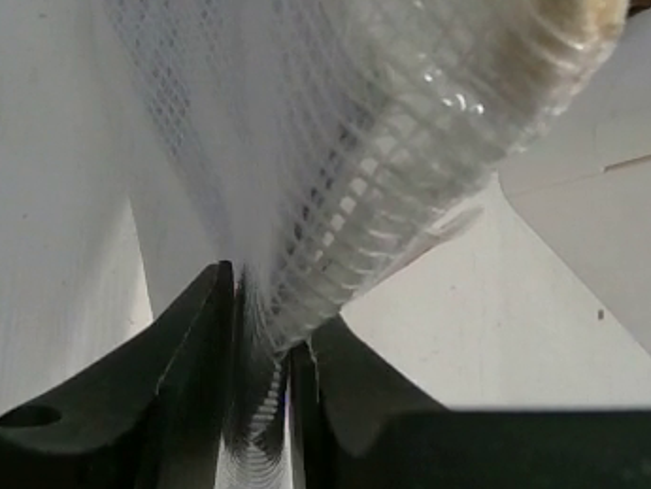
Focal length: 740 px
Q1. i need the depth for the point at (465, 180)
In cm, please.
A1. Roughly 7.8 centimeters from the viewpoint.

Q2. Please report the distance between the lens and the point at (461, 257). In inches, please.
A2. It's 16.9 inches away.

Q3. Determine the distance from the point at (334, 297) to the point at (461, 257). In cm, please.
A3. I'd say 34.1 centimeters.

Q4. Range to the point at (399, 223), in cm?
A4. Close to 8.4 centimeters.

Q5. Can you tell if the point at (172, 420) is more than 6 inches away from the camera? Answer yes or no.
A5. No

